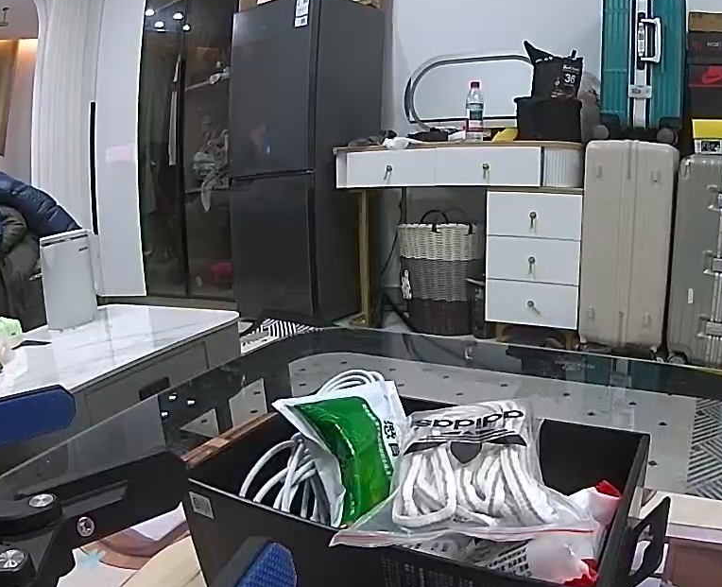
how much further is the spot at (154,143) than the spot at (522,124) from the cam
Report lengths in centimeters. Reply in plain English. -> Close to 110 centimeters.
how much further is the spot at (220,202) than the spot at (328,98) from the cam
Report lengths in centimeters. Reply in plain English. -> Close to 45 centimeters.
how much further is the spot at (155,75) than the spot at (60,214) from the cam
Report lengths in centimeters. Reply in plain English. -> Close to 111 centimeters.
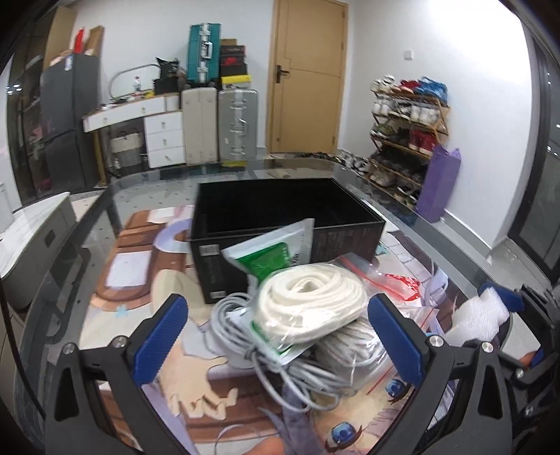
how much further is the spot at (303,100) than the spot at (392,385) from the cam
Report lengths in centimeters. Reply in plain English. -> Close to 198 centimeters.
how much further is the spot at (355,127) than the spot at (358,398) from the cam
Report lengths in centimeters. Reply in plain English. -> Close to 206 centimeters.
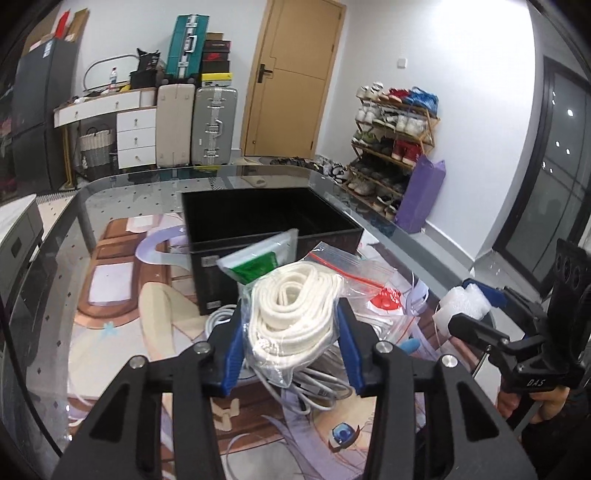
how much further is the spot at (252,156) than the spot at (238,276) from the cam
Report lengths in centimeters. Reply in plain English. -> Close to 218 centimeters.
